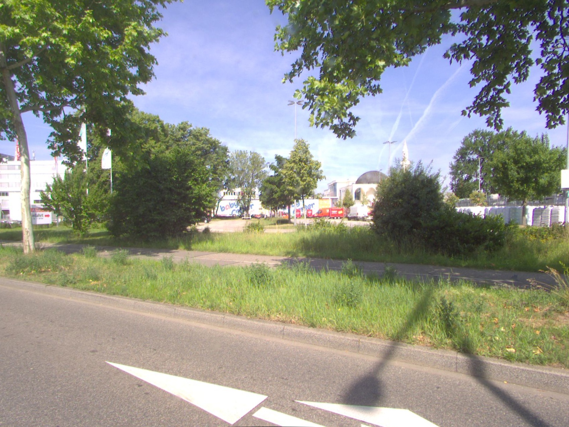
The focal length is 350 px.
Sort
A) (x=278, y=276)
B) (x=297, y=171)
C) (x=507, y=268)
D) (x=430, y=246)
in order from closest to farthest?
(x=278, y=276) → (x=507, y=268) → (x=430, y=246) → (x=297, y=171)

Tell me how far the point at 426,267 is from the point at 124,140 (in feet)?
40.9

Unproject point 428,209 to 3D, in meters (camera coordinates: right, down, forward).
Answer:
(5.27, -0.14, 13.08)

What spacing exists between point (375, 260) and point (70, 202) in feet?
69.4

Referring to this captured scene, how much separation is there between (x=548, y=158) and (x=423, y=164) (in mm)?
19664

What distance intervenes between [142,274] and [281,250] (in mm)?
7358

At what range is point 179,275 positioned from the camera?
827 centimetres

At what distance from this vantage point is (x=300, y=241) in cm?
1475

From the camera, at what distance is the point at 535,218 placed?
29.5m

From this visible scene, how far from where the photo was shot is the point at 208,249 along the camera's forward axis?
15.7m

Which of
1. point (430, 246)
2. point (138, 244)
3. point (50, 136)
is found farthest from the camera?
point (138, 244)

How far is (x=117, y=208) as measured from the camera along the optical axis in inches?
783

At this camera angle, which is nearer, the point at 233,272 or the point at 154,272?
the point at 233,272

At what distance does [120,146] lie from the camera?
47.3ft

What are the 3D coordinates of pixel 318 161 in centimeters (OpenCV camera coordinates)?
(230, -339, 2383)

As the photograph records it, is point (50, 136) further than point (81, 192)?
No

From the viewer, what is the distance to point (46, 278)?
810 centimetres

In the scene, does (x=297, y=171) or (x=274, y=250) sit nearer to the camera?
(x=274, y=250)

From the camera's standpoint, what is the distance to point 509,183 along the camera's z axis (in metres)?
29.2

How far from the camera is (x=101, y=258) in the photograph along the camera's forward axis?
12596 millimetres

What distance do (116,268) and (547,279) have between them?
37.2ft

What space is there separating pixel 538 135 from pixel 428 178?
20.9 meters

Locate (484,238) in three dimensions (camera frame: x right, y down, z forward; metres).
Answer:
(6.66, 0.82, 11.98)
